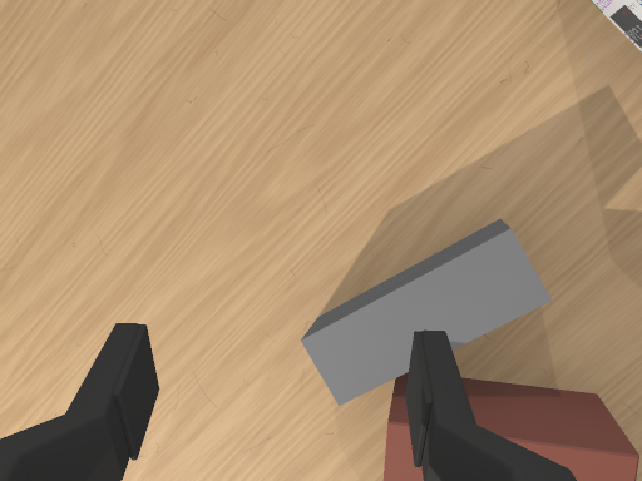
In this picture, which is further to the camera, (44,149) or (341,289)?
(44,149)

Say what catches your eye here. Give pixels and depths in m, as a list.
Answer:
- block (424,299): 0.254 m

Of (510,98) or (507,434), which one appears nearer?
(507,434)

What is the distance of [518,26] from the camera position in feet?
0.885

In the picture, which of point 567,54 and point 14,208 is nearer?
point 567,54

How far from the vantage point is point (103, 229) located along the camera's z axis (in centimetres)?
32.3

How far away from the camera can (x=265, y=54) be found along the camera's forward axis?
0.293 metres

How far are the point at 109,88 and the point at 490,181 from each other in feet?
0.659

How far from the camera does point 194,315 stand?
0.319 m

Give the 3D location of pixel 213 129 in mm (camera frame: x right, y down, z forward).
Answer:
(-55, -57, 303)

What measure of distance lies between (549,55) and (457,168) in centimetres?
6.5

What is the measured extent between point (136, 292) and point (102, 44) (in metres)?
0.132

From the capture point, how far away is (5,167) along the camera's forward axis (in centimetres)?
32.9

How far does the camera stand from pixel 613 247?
275 mm

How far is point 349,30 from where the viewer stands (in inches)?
11.19

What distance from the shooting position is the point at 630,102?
10.45 inches

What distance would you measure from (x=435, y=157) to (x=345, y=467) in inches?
6.67

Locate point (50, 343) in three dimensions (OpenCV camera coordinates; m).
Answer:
(-0.155, 0.059, 0.339)
